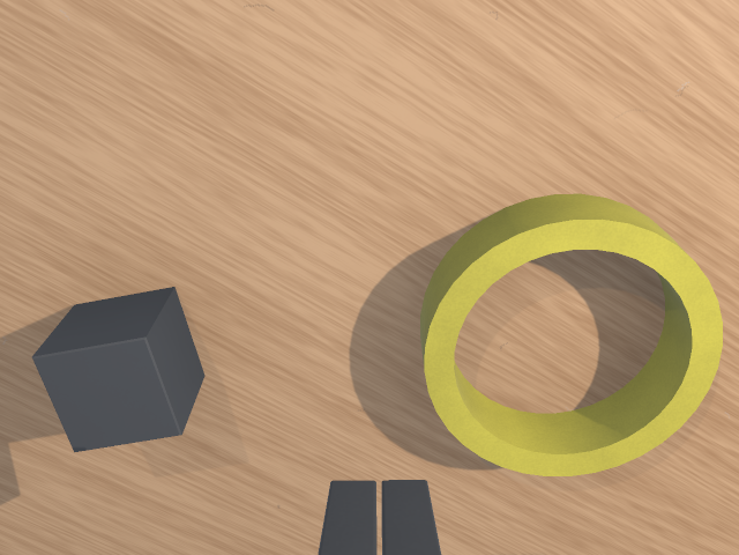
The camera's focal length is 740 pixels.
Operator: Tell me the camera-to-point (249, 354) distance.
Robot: About 10.5 in.
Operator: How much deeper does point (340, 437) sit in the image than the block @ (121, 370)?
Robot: About 2.1 in.
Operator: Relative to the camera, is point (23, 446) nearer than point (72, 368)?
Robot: No.
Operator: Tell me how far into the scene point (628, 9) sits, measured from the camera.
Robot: About 8.6 in.
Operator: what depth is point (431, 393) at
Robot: About 9.6 in.
